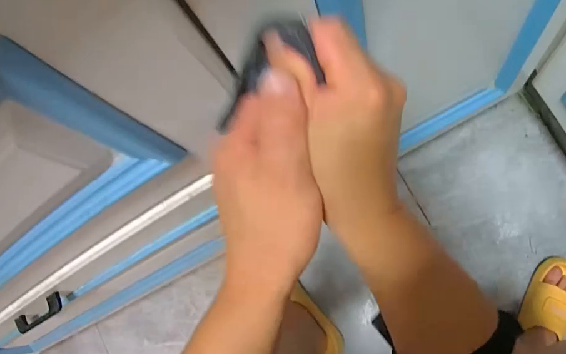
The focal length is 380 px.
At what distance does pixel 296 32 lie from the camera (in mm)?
188

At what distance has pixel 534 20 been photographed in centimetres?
33.2

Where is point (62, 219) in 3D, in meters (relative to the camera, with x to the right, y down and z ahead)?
(-0.178, 0.033, 0.270)

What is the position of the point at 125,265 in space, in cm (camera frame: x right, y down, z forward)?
(-19.8, 10.8, 44.1)

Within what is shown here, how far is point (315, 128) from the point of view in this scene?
0.640 feet

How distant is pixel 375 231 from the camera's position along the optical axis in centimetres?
20.4

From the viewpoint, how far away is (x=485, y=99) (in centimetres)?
50.9

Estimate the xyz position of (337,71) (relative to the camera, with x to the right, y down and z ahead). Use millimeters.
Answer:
(27, -53, 187)

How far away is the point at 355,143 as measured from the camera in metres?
0.192

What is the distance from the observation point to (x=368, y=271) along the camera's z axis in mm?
210

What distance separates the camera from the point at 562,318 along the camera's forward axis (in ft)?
1.672

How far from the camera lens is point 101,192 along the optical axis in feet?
0.872
